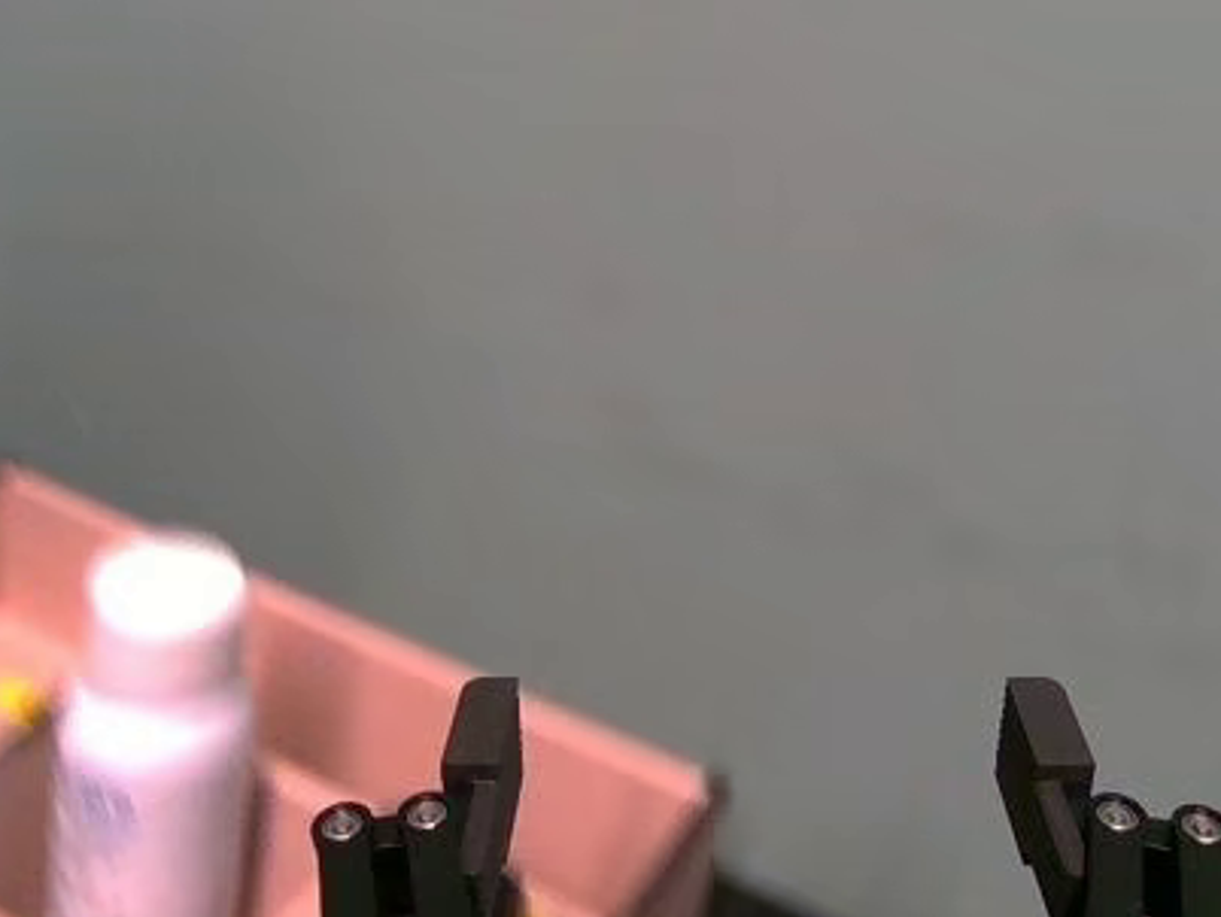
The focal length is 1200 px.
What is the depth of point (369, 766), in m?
0.371
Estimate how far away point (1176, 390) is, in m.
0.398
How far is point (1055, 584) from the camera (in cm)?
42.7
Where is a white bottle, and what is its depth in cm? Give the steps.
Location: (156, 724)
Endpoints: (59, 763), (252, 778)
Size in pixels = sqrt((252 - 59)^2 + (778 - 763)^2) = 194 px
Physical size: about 4.4 cm
Depth = focal length * physical size / size in pixels = 1200 * 4.4 / 194 = 27.2 cm
